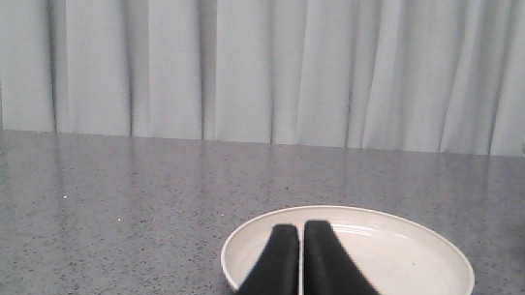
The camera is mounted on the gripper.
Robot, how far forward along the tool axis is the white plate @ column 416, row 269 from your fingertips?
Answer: The white plate @ column 416, row 269: 233 millimeters.
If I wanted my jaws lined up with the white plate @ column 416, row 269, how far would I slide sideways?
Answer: That's 103 millimeters to the right.
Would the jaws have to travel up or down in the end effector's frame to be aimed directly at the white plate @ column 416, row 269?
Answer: Shift down.
